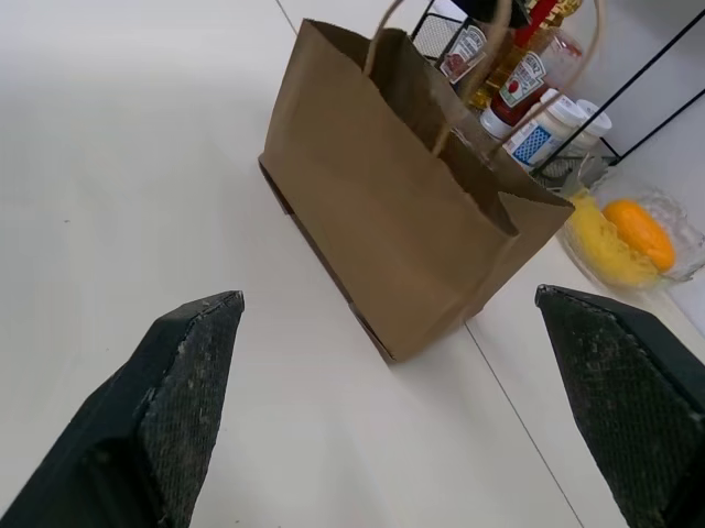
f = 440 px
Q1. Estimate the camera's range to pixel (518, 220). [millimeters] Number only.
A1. 237

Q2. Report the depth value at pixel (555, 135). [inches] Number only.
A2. 22.1

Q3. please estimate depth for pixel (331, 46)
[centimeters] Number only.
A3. 27.3

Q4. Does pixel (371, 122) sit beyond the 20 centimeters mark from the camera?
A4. yes

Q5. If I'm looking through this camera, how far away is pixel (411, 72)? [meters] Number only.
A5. 0.299

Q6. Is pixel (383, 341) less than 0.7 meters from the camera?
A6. yes

